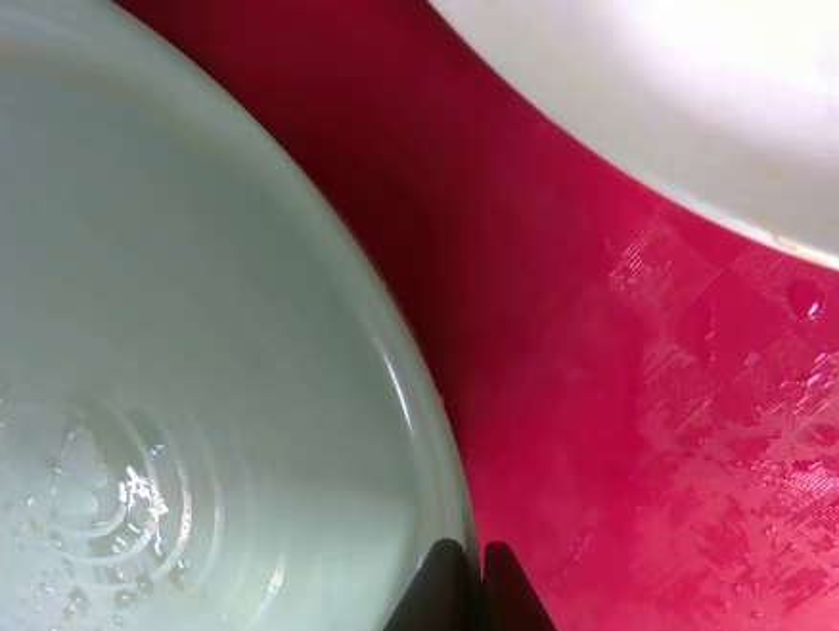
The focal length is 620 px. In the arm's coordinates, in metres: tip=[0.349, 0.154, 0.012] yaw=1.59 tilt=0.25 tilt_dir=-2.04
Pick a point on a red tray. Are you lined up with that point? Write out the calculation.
Red tray: pixel (726, 442)
Where the gripper would land: (489, 513)
Offset right in the image ≈ 0.037 m
Offset up in the image ≈ 0.019 m
Image right, in the arm's axes = (cos(yaw), sin(yaw)) = (cos(1.59), sin(1.59)) = (-0.019, 1.000)
Image up, in the arm's axes = (-sin(yaw), cos(yaw)) = (-1.000, -0.019)
Move = offset right · image right + offset up · image up = 0.037 · (-0.019, 1.000) + 0.019 · (-1.000, -0.019) = (-0.020, 0.037) m
Target = tip + move = (0.349, 0.154) + (-0.020, 0.037) = (0.329, 0.191) m
Length of the move = √((-0.020)² + 0.037²) = 0.042 m
Lined up (within 0.02 m)? 0.042 ≥ 0.02, so no
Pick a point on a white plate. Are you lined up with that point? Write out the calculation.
White plate: pixel (782, 116)
Where the gripper would land: (489, 513)
Offset right in the image ≈ 0.037 m
Offset up in the image ≈ 0.066 m
Image right, in the arm's axes = (cos(yaw), sin(yaw)) = (cos(1.59), sin(1.59)) = (-0.019, 1.000)
Image up, in the arm's axes = (-sin(yaw), cos(yaw)) = (-1.000, -0.019)
Move = offset right · image right + offset up · image up = 0.037 · (-0.019, 1.000) + 0.066 · (-1.000, -0.019) = (-0.067, 0.036) m
Target = tip + move = (0.349, 0.154) + (-0.067, 0.036) = (0.282, 0.190) m
Length of the move = √((-0.067)² + 0.036²) = 0.076 m
Lined up (within 0.02 m)? 0.076 ≥ 0.02, so no
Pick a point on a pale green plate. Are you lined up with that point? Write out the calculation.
Pale green plate: pixel (150, 346)
Where the gripper would land: (489, 513)
Offset right in the image ≈ -0.061 m
Offset up in the image ≈ 0.027 m
Image right, in the arm's axes = (cos(yaw), sin(yaw)) = (cos(1.59), sin(1.59)) = (-0.019, 1.000)
Image up, in the arm's axes = (-sin(yaw), cos(yaw)) = (-1.000, -0.019)
Move = offset right · image right + offset up · image up = -0.061 · (-0.019, 1.000) + 0.027 · (-1.000, -0.019) = (-0.026, -0.062) m
Target = tip + move = (0.349, 0.154) + (-0.026, -0.062) = (0.323, 0.092) m
Length of the move = √((-0.026)² + (-0.062)²) = 0.067 m
Lined up (within 0.02 m)? 0.067 ≥ 0.02, so no
